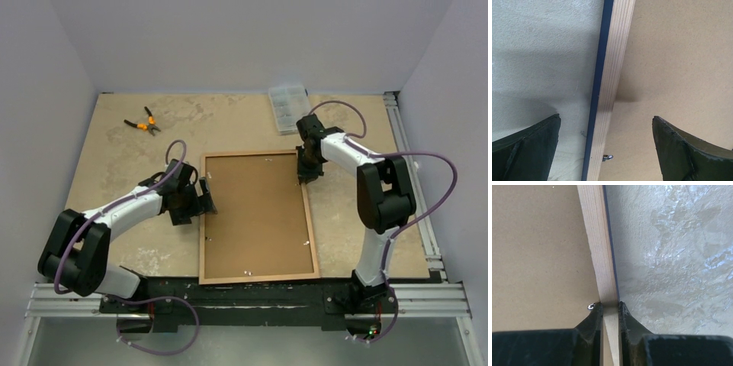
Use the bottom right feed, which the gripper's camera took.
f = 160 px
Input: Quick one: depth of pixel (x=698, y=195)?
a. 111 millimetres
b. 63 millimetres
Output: a
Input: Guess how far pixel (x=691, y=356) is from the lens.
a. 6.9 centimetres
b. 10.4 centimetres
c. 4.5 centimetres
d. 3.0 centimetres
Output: d
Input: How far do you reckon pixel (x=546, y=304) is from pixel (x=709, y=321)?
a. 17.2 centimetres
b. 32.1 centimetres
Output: a
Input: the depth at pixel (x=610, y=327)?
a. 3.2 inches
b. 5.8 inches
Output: b
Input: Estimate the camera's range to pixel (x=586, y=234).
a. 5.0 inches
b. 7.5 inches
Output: a
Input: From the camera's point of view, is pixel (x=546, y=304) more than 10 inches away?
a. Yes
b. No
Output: b
